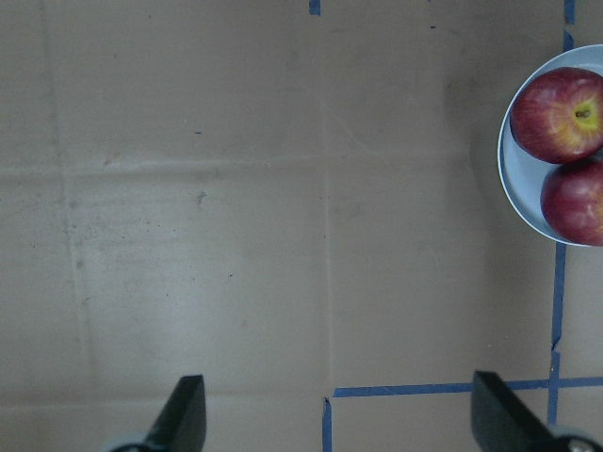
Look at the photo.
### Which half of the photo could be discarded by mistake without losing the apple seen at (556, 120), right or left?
left

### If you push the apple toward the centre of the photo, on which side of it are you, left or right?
right

